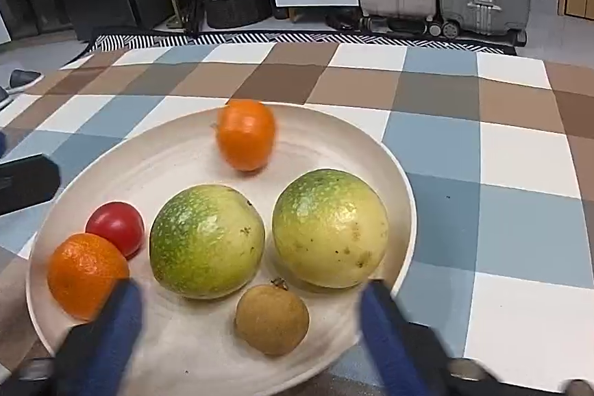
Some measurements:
Pulling a string tight with the red tomato located at <115, 228> as the anchor and the small brown fruit located at <273, 320> as the far end, which way does it stretch in the image, right or left?
=> Right
Is pulling the red tomato located at <115, 228> to the left in the photo a way to move it away from the small brown fruit located at <273, 320>?
=> Yes
If detections are sorted by top-left-origin y in descending order, which comes first, the red tomato located at <115, 228> or the small brown fruit located at <273, 320>?
=> The small brown fruit
